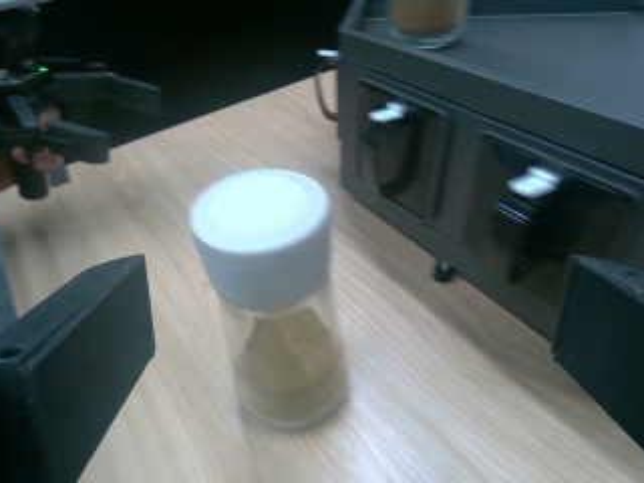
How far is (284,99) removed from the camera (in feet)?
2.108

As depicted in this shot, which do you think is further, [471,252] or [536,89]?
[471,252]

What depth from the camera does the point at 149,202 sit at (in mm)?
454

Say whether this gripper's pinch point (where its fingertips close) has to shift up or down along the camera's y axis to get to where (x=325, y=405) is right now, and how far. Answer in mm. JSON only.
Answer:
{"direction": "down", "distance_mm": 88}

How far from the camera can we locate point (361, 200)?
412 millimetres

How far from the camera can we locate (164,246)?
395 millimetres

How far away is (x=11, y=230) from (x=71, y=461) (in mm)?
455

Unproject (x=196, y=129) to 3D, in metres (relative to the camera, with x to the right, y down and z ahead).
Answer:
(-0.169, -0.150, 0.585)

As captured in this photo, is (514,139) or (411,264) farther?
(411,264)

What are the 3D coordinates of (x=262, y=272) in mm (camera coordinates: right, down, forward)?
(-26, 14, 191)

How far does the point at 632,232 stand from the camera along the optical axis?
22.3 centimetres

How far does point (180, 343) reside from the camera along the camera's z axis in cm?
30.8

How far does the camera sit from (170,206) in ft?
1.469

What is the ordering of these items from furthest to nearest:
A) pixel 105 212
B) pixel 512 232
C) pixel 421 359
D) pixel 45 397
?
pixel 105 212, pixel 421 359, pixel 512 232, pixel 45 397

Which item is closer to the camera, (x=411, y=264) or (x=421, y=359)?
(x=421, y=359)

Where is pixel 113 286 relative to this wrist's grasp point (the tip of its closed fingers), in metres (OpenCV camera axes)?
(-0.044, 0.002, -0.035)

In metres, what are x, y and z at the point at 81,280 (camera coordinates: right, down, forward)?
(-0.045, 0.007, 0.080)

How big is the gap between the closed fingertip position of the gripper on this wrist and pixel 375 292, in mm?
224

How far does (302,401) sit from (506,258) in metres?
0.133

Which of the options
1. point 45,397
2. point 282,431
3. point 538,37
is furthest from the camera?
point 538,37

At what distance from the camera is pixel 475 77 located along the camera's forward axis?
26.1cm

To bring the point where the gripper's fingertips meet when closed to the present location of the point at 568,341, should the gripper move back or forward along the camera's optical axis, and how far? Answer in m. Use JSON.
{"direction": "back", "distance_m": 0.019}

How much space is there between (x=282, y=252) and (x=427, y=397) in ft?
0.463

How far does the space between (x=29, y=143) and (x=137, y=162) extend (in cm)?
23.8

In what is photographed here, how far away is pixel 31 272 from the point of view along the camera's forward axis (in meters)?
0.376

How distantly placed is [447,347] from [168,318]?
202 mm

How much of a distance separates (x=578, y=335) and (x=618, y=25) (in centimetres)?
38.1
